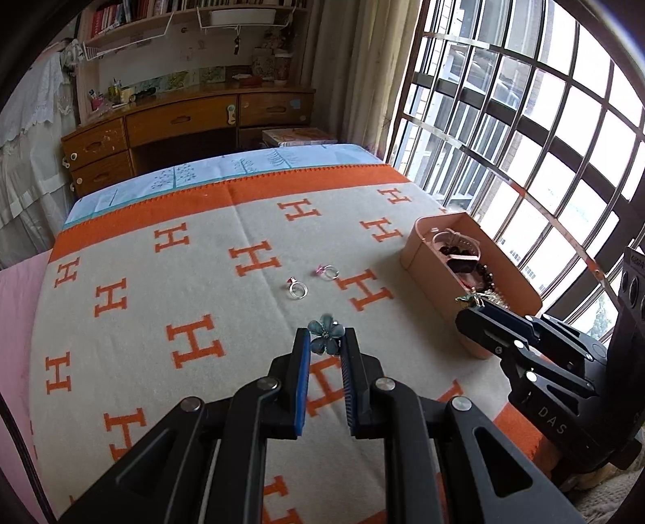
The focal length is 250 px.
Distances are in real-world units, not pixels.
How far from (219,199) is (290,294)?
0.648ft

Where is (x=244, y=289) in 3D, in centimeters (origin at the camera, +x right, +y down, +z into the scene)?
(-7.6, 2.7, 23.5)

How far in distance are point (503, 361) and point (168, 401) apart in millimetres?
240

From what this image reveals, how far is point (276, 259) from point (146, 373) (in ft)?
0.581

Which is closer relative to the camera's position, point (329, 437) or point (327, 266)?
point (329, 437)

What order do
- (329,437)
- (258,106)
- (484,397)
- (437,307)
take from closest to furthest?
(329,437) < (484,397) < (437,307) < (258,106)

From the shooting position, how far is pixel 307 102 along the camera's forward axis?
98.1 cm

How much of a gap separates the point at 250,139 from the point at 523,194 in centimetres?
107.2

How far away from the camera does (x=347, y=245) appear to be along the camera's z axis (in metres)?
0.300

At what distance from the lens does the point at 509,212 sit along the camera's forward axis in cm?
58.0

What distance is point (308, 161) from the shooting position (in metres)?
0.462

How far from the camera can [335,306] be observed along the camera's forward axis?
0.236m

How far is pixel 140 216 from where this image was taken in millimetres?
290

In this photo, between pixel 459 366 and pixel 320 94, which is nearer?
pixel 459 366

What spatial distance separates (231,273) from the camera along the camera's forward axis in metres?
0.246

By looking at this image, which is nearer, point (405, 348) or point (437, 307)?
point (405, 348)

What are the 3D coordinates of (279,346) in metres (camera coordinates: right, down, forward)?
(-0.036, 0.071, 0.200)

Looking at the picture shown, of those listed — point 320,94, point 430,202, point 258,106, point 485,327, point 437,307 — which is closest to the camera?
point 485,327

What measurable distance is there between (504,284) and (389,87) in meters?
0.666

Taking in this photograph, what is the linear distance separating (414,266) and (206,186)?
32.8 centimetres

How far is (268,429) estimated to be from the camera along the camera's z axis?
6.3 centimetres

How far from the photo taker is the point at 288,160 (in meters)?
0.457

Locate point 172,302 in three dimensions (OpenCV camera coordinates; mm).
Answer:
(-146, 38, 210)
